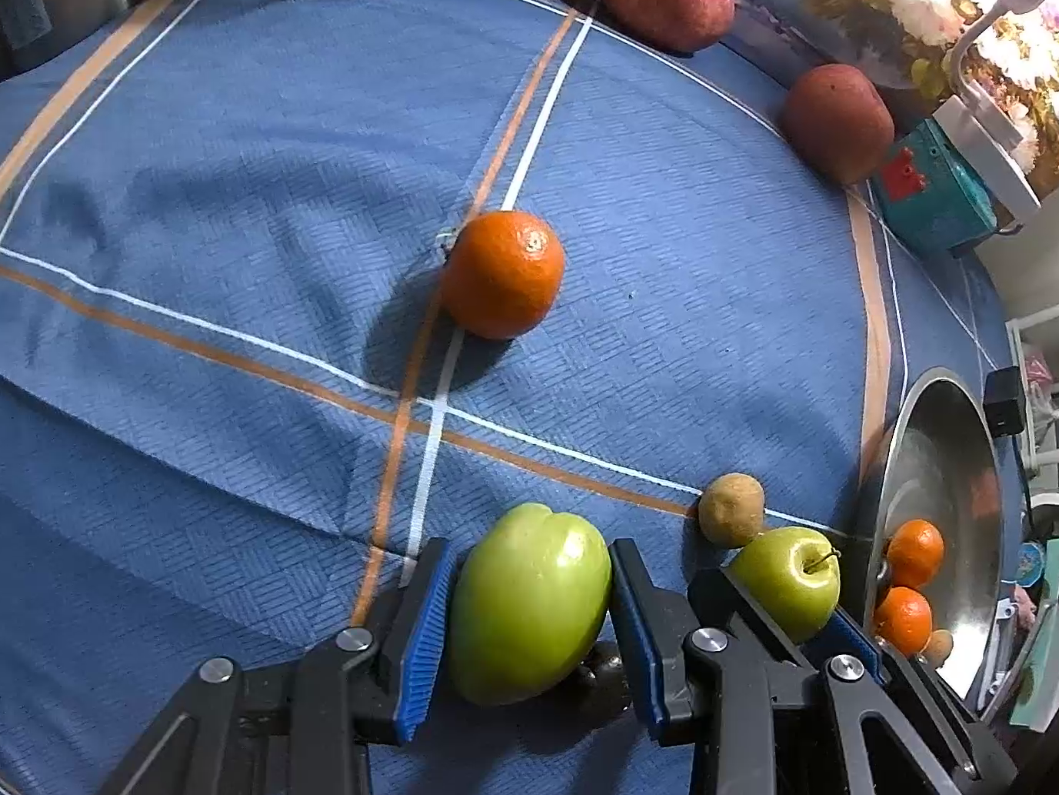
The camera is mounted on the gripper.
1. Can you tell whether the orange at pixel 503,272 is broader than 1 centimeter? Return a boolean.
True
2. please estimate depth for the orange at pixel 503,272
In cm, please. Round it.
11
3. What's the camera depth reading for the oblong green apple at pixel 527,613, in cm? Round it.
10
